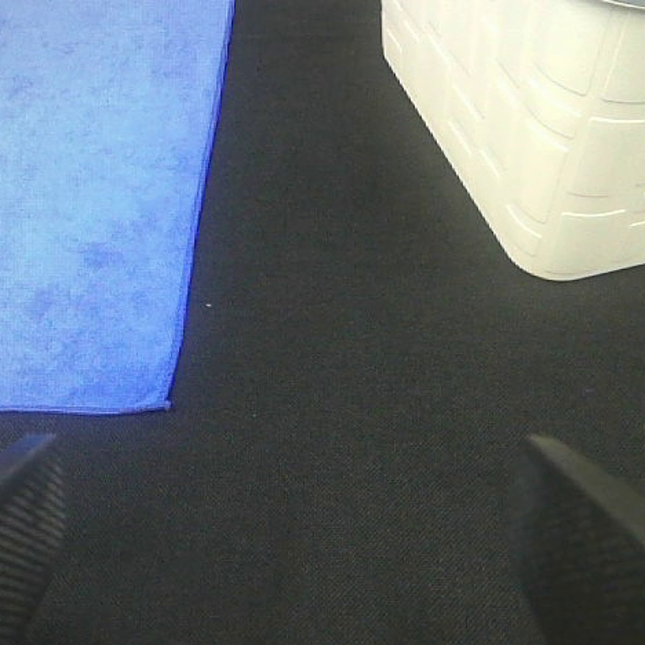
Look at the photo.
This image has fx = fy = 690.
Tell me the along-axis distance from the gripper's tips to the cream ribbed plastic bin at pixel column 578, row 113.
Answer: Estimated 218 mm.
Find the left/right offset of the cream ribbed plastic bin relative to the tips of the gripper.
Answer: It's 135 mm to the right.
